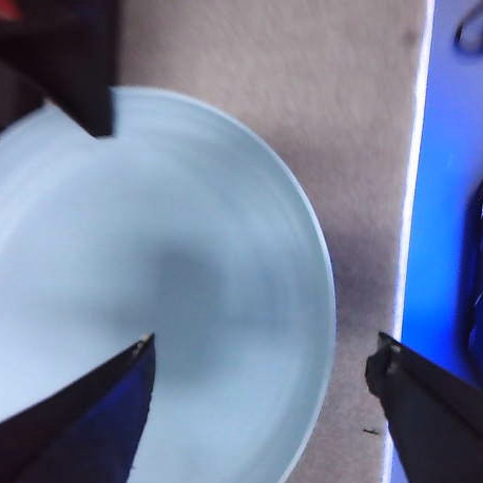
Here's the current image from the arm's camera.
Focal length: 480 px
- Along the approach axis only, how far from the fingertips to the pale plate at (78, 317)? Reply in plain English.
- The pale plate at (78, 317): 9.8 cm.
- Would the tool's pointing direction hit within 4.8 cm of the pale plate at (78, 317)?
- No
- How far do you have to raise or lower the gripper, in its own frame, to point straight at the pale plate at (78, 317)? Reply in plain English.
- Move the gripper 4.2 cm down.
